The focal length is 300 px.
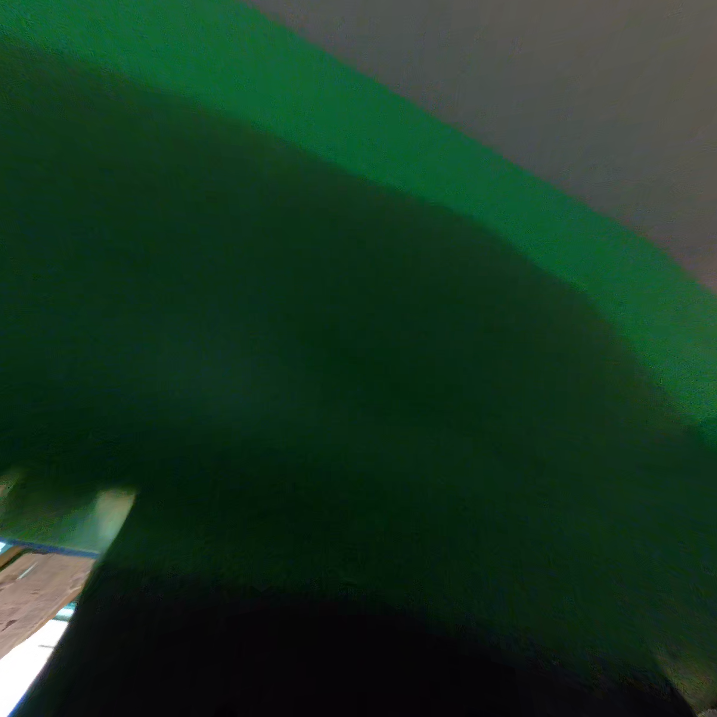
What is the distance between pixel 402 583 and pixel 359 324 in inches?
1.67

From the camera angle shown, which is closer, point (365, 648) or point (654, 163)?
point (365, 648)

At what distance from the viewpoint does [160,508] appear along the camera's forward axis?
6.2 cm

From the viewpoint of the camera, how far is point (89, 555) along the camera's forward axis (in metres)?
0.070

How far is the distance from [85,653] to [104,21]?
0.091 meters

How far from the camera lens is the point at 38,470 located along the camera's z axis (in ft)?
0.228

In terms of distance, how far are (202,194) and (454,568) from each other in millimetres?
74

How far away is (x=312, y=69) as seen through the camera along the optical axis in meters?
0.048

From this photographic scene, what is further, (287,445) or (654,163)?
(654,163)

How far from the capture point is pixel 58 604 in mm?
705

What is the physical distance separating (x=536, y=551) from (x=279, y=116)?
0.286ft

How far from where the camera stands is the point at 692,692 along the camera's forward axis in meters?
0.086

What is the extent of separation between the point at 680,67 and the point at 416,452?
0.108 m

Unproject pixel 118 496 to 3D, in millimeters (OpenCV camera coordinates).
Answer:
(-56, 32, 71)

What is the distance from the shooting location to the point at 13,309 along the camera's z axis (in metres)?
0.044

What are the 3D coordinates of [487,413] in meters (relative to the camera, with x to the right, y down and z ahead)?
(0.023, 0.010, 0.054)

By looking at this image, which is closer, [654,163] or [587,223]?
[587,223]

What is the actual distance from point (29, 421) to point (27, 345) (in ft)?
0.118

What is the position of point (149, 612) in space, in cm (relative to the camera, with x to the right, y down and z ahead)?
(-3.1, 3.8, 4.5)

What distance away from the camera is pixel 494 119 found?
0.263 ft

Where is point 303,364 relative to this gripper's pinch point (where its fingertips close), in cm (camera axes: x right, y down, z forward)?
(-0.8, 1.0, -9.5)

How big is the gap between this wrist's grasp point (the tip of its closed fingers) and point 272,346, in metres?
0.097

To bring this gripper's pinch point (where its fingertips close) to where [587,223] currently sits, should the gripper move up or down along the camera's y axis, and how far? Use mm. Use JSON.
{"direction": "up", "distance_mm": 17}

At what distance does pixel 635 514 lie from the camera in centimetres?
7.5

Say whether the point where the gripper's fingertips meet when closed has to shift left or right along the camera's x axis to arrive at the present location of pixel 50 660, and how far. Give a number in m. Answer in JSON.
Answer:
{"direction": "left", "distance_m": 0.044}
